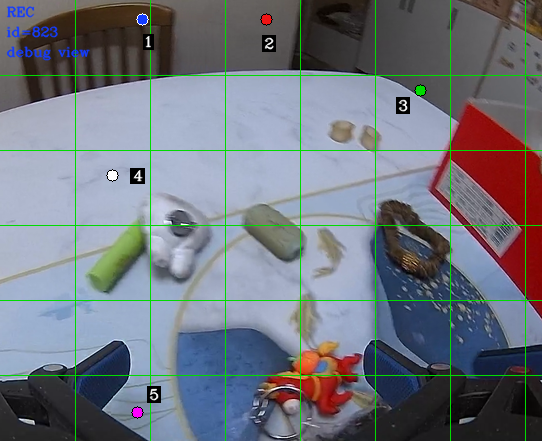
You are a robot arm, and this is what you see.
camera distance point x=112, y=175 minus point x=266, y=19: -0.880 m
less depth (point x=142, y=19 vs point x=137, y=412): point x=137, y=412
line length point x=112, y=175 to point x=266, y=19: 1.126 m
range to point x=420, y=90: 2.169 m
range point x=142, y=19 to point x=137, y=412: 1.035 m
